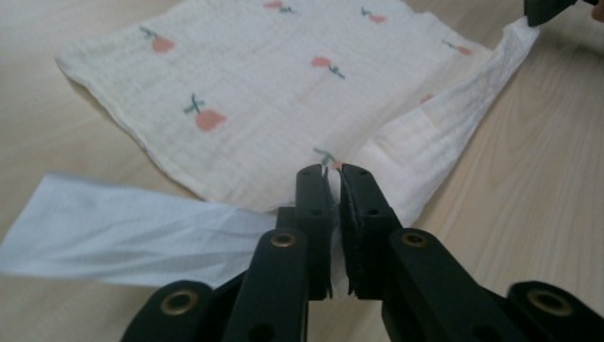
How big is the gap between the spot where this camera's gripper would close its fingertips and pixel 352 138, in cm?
8.8

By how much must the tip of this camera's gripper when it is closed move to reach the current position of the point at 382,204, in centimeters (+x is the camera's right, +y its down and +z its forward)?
(1.2, 0.2, -3.0)

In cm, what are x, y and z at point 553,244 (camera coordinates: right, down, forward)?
(14.3, 4.2, 17.5)

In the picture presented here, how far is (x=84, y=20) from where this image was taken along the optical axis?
0.212 m

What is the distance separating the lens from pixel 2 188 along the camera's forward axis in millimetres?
139

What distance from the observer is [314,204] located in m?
0.086

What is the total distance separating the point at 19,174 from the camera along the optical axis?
14.3 cm

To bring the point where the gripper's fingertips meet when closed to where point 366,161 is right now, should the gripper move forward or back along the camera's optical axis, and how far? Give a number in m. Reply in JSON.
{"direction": "forward", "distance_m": 0.062}

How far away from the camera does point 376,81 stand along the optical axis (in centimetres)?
23.1

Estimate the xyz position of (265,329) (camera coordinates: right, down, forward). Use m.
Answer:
(-0.006, 0.025, 0.049)

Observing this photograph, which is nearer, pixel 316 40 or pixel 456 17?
pixel 316 40

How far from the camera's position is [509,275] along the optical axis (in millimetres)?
159

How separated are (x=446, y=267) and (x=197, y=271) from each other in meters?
0.090

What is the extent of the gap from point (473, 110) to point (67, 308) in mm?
259

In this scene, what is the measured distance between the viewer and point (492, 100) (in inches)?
9.51

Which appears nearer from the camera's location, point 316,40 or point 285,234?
point 285,234

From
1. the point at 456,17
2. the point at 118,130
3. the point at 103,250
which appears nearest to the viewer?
the point at 103,250

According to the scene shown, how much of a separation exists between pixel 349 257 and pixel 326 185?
0.94 inches

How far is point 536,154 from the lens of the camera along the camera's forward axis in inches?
8.52

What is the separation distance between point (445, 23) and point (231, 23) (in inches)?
8.31

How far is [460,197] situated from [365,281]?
0.130m

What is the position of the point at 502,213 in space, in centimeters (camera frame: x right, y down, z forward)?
(11.8, 2.5, 18.1)

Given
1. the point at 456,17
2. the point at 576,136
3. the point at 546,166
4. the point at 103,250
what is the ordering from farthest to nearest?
the point at 456,17
the point at 576,136
the point at 546,166
the point at 103,250

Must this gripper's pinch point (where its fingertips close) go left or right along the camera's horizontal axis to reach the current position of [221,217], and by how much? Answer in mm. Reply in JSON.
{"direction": "left", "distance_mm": 46}

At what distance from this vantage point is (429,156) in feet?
0.616
